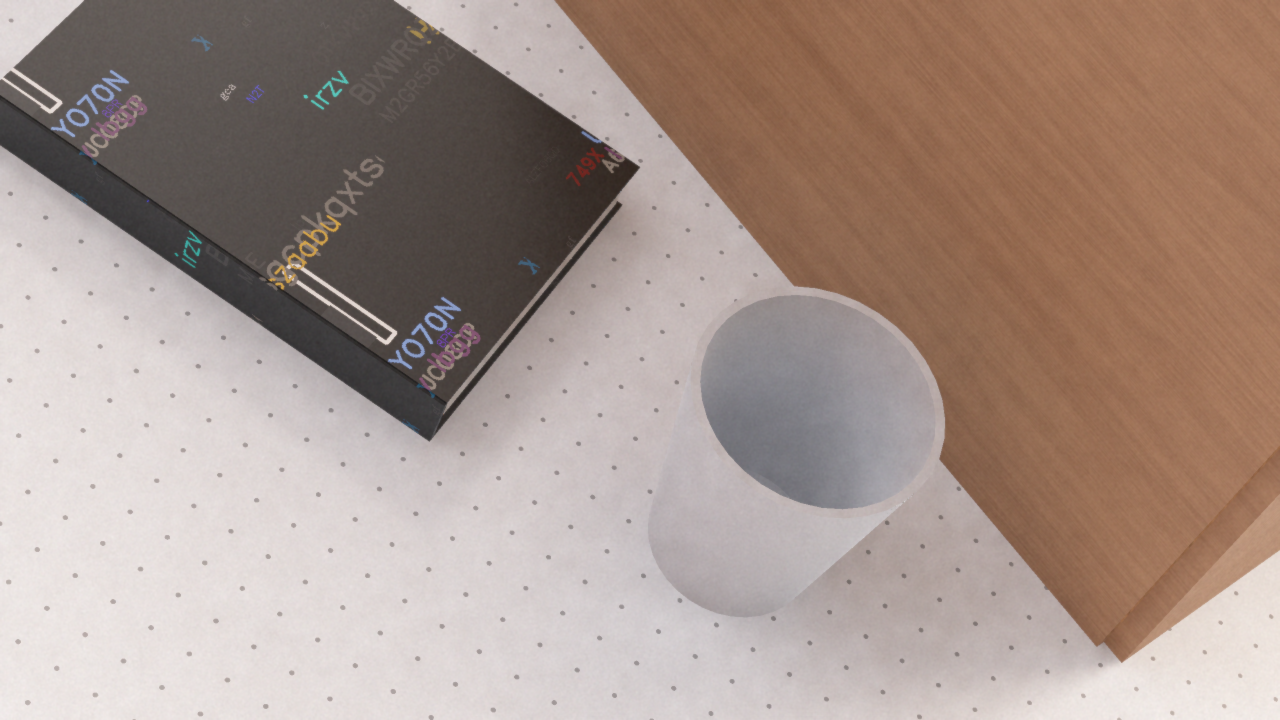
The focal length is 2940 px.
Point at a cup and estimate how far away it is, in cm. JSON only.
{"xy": [800, 435], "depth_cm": 93.3}
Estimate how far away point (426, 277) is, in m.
0.93
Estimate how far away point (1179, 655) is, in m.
0.96
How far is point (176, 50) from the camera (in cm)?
95.3
